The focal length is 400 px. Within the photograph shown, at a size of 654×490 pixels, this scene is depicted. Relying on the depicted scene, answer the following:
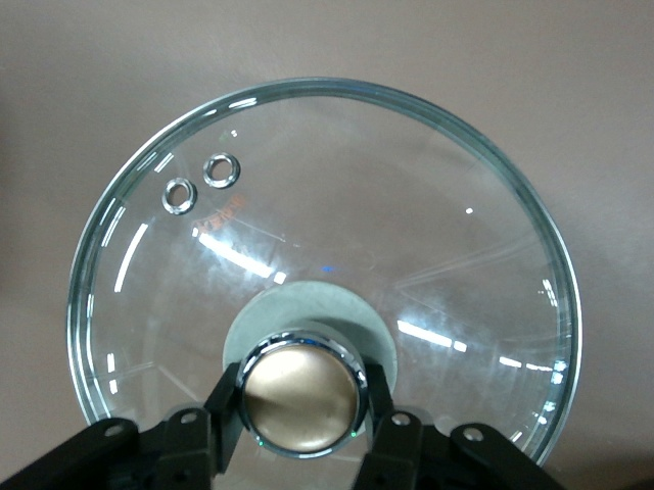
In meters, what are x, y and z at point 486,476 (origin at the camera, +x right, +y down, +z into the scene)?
(0.038, 0.055, 0.094)

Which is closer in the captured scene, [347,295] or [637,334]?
[347,295]

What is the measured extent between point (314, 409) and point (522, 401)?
17.2 centimetres

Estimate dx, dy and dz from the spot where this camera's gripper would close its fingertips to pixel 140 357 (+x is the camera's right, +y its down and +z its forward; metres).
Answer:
(-0.095, -0.002, 0.055)

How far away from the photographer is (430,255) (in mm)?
297

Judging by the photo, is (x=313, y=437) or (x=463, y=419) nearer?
(x=313, y=437)

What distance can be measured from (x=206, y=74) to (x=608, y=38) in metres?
0.30

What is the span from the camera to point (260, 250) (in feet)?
0.87

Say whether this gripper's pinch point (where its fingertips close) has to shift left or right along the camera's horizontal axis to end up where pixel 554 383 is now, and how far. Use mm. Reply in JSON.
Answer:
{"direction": "right", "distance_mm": 122}

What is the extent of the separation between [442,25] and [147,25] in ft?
0.76

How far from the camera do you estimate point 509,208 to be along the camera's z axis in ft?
0.92

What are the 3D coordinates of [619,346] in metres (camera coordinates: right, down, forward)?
(0.232, 0.078, 0.314)

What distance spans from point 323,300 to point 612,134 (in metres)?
0.26

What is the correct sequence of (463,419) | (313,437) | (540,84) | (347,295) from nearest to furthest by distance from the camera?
1. (313,437)
2. (347,295)
3. (463,419)
4. (540,84)

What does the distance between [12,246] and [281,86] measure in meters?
0.34

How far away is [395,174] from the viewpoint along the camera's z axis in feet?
0.95

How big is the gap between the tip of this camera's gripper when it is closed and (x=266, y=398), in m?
0.04

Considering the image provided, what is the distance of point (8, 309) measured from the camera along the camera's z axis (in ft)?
1.27

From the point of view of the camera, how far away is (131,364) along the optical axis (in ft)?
0.70

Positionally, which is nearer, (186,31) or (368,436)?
(368,436)

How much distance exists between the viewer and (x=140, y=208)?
203 mm

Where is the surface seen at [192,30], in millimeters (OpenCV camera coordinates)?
(-109, -174, 311)

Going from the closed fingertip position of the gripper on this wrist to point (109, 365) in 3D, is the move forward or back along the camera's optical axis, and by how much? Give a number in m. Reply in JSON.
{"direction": "forward", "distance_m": 0.038}

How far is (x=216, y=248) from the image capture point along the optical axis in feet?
0.81

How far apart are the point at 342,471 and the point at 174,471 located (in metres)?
0.27

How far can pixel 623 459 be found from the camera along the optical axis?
0.33 metres

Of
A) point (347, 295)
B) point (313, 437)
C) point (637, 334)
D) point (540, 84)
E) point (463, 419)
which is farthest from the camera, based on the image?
point (637, 334)
